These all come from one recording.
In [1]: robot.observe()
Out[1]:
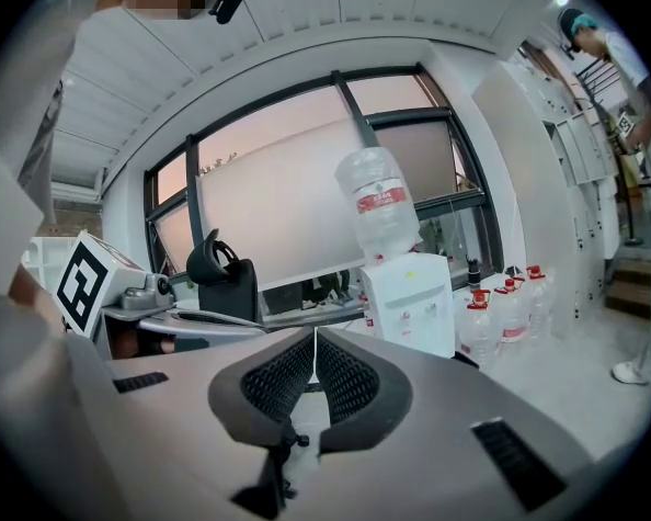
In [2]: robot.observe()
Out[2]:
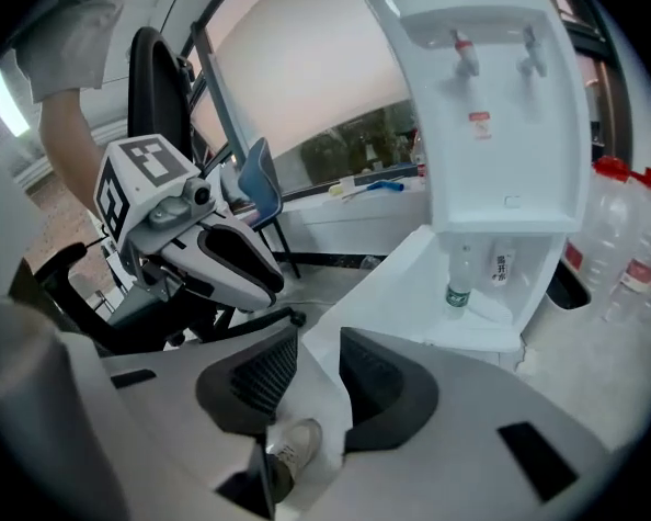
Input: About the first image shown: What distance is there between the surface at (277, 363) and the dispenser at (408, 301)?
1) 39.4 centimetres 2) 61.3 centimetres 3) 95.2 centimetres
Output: 2) 61.3 centimetres
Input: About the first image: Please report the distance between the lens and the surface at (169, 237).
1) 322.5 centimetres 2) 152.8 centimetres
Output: 2) 152.8 centimetres
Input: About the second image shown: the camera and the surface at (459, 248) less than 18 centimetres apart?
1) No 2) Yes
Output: 1) No
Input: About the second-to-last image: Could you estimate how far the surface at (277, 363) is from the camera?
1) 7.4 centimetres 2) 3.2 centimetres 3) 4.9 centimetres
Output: 1) 7.4 centimetres
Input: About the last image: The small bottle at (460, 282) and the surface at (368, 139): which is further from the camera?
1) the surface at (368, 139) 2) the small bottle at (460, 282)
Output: 1) the surface at (368, 139)
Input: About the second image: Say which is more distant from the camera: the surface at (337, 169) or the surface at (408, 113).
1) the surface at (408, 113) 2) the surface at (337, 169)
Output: 2) the surface at (337, 169)
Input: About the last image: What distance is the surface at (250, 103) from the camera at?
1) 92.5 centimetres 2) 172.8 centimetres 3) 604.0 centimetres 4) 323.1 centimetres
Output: 1) 92.5 centimetres
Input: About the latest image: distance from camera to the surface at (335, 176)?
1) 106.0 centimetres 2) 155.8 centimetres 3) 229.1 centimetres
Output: 1) 106.0 centimetres
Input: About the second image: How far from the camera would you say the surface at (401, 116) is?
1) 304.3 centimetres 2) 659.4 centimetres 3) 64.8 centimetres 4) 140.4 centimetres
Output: 3) 64.8 centimetres
